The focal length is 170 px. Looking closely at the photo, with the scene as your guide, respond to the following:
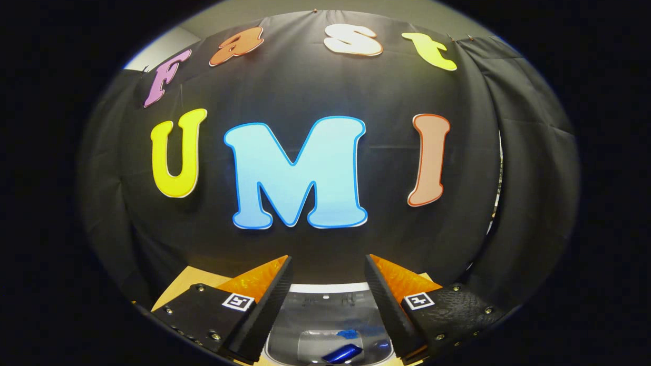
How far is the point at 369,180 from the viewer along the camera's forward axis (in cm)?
39.4

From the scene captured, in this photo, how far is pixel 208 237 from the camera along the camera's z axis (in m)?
0.43

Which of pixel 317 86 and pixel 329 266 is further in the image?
pixel 329 266

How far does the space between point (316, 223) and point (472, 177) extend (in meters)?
0.54

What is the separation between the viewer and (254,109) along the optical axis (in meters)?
0.36

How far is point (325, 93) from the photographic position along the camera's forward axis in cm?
35.6

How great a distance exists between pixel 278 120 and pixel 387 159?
27.8cm

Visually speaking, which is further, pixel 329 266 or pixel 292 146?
pixel 329 266

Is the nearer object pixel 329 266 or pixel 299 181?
pixel 299 181

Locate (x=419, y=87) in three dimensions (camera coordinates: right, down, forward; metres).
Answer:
(0.270, -0.318, 0.359)

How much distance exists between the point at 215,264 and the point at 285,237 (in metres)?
0.36

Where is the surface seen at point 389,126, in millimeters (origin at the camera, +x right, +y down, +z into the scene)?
(156, -158, 371)

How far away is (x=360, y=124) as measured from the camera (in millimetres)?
360

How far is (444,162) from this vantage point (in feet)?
1.37

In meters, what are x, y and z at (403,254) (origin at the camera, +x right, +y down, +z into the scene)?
(0.269, 0.277, 0.493)

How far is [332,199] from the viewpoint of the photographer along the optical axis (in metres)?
0.38

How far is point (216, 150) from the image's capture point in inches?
14.63

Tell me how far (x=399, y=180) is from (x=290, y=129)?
0.30m

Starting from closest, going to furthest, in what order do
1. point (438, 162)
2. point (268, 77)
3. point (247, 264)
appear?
point (268, 77) → point (438, 162) → point (247, 264)

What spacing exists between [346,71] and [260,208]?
45.5cm

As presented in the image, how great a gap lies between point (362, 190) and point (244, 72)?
499 mm

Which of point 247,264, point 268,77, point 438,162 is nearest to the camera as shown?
point 268,77

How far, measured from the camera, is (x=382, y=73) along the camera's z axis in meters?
0.35
